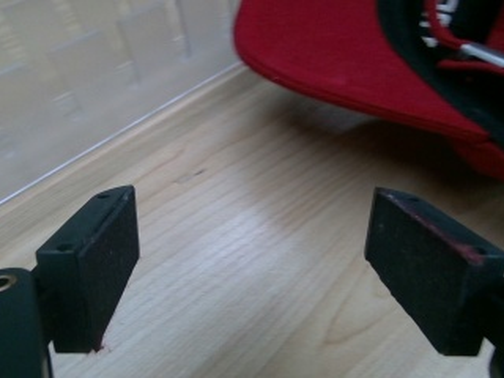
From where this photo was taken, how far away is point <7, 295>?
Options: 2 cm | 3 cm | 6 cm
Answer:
6 cm
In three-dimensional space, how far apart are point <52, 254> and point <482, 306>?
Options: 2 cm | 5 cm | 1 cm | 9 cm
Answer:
9 cm
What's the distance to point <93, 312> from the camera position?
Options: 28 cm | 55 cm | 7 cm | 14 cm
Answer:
7 cm
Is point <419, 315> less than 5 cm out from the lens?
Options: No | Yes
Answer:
No
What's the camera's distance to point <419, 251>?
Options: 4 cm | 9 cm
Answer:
9 cm
